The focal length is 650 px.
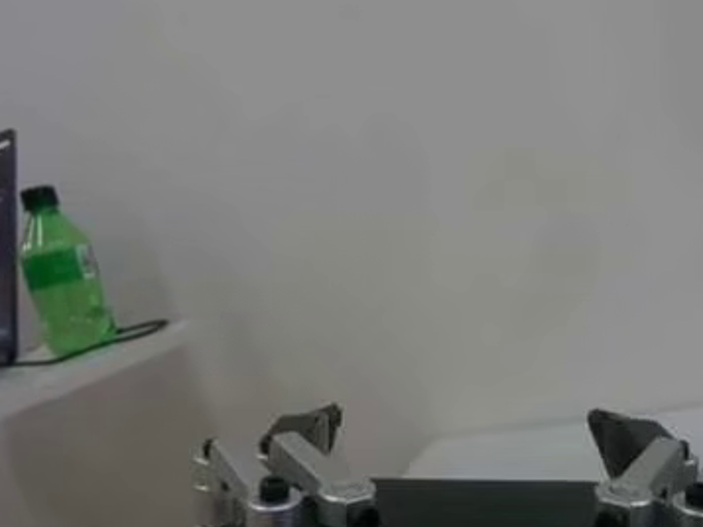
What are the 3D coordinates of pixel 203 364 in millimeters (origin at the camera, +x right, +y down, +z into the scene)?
(-190, 133, 888)

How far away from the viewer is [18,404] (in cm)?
53.9

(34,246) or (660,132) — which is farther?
(34,246)

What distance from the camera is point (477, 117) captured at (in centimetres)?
66.2

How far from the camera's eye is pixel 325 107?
740mm

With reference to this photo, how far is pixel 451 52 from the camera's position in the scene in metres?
0.66

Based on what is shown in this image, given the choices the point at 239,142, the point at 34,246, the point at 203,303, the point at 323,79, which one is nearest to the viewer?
the point at 34,246

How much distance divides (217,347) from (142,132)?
28.9 centimetres

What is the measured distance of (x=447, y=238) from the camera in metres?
0.70

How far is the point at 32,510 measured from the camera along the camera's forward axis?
43.86 inches

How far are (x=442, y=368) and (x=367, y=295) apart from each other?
120 millimetres

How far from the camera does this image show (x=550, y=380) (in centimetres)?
67.0

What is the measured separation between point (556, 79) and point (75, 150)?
645mm

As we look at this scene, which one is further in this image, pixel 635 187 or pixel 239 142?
pixel 239 142

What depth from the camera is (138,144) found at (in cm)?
87.4

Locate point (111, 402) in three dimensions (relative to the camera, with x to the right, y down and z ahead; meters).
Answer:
(-0.338, 0.198, 0.981)

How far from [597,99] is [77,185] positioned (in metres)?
0.69

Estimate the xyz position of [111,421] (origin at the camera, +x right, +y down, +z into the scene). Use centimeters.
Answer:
(-34.0, 22.8, 98.8)

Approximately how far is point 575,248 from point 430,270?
0.16m

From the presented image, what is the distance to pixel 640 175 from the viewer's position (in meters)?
0.60

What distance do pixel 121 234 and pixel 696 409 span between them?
2.421 feet

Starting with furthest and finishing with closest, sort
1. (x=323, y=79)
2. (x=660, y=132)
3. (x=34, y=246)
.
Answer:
(x=323, y=79)
(x=34, y=246)
(x=660, y=132)

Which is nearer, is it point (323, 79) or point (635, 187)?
point (635, 187)
